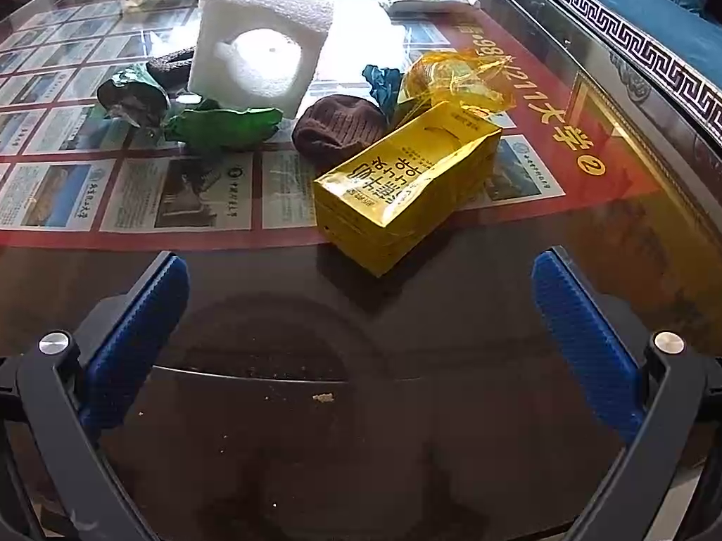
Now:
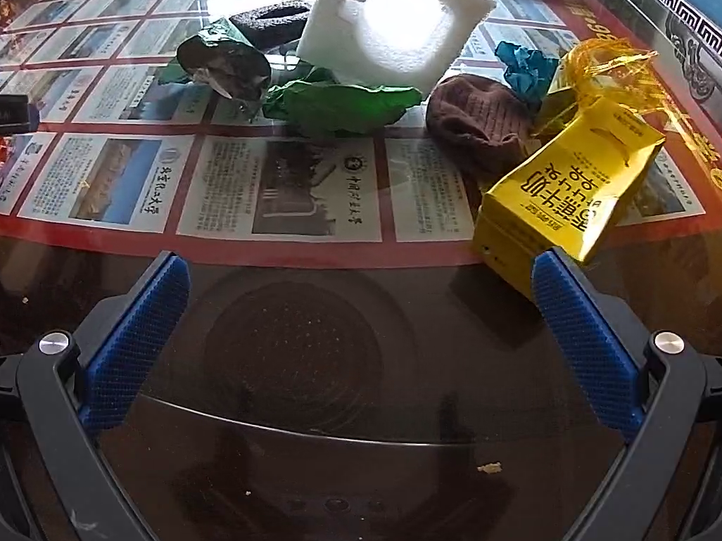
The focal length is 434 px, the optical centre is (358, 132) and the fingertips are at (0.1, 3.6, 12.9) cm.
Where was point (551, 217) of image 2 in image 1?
[367, 196]
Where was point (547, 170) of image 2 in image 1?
[373, 162]
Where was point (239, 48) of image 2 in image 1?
[145, 88]
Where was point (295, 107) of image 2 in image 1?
[185, 131]
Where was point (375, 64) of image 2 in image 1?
[247, 92]
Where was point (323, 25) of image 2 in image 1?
[203, 65]
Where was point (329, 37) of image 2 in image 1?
[209, 74]
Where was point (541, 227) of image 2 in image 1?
[357, 204]
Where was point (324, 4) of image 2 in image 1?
[202, 48]
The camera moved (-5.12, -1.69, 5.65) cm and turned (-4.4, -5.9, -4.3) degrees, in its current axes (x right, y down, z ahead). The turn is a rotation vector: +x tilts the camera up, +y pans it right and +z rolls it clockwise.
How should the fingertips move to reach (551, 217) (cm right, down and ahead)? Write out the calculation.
Same point in image 1: (367, 196)
Lens distortion: too large to triangulate
Depth by eye ≈ 15.6 cm
Right of the camera ≈ 7.6 cm
Down from the camera ≈ 3.3 cm
From the fingertips = (right, down, depth) - fingertips = (7.6, 3.3, 15.6) - (0.1, 3.6, 12.9) = (7.5, -0.3, 2.7) cm
If I closed now, would that point be between the fingertips? no
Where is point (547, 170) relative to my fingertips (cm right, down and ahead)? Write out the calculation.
Same point in image 1: (373, 162)
Lens distortion: too large to triangulate
Depth by eye ≈ 17.9 cm
Right of the camera ≈ 8.4 cm
Down from the camera ≈ 1.7 cm
From the fingertips = (right, down, depth) - fingertips = (8.4, 1.7, 17.9) - (0.1, 3.6, 12.9) = (8.3, -1.9, 5.0) cm
If I closed now, would that point be between the fingertips? no
